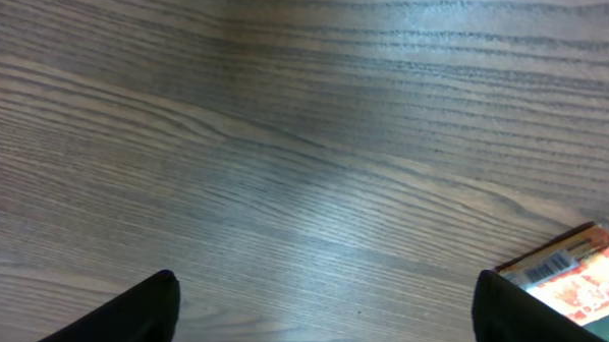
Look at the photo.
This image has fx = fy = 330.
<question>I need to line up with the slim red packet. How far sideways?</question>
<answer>right by 0.16 m</answer>
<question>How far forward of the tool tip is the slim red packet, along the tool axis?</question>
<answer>around 0.08 m</answer>
